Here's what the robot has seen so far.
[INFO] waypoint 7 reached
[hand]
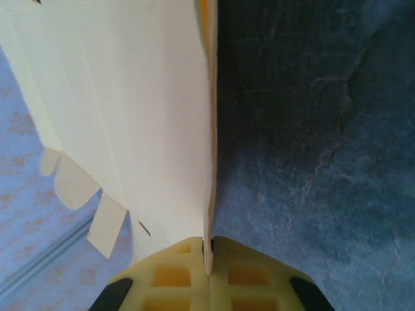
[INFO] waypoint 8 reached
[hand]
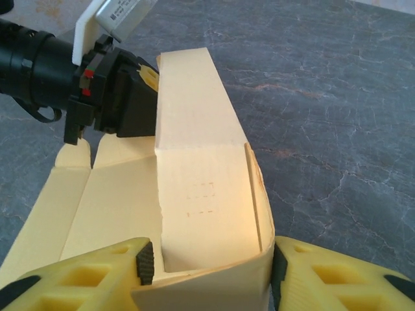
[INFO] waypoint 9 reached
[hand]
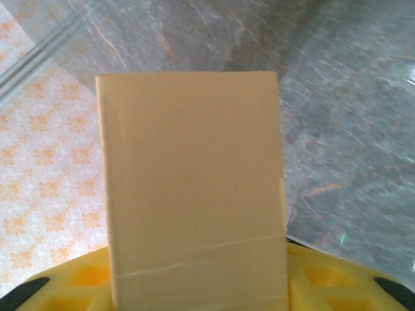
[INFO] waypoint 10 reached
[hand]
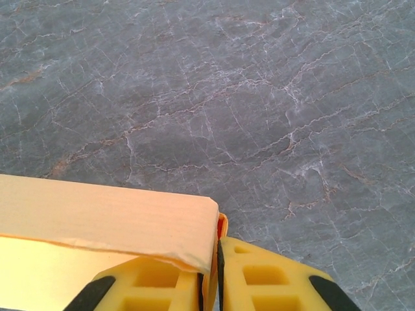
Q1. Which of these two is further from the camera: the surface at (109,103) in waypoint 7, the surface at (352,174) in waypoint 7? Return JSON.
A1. {"result": "surface at (109,103) in waypoint 7"}

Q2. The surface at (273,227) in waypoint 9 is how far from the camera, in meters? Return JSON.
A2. {"result_m": 0.062}

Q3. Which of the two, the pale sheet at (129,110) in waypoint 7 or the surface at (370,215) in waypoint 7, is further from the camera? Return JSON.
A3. {"result": "pale sheet at (129,110) in waypoint 7"}

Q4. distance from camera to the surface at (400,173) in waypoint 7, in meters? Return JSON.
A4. {"result_m": 0.067}

